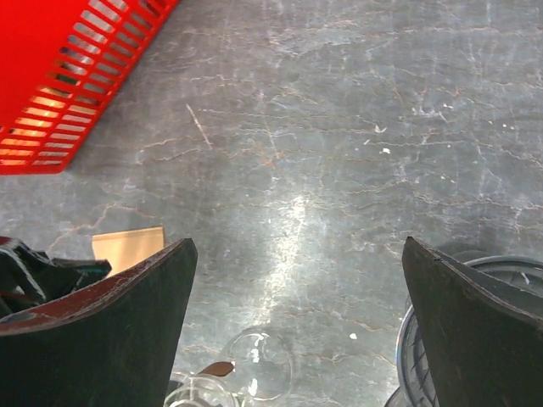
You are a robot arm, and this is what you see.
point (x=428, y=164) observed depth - 36.8cm.
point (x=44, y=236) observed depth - 55.2cm.
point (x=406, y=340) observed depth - 18.1cm.
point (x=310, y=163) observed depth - 41.4cm.
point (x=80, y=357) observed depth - 7.6cm.
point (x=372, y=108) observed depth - 39.1cm.
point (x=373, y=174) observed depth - 38.8cm.
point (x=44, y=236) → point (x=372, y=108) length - 48.8cm.
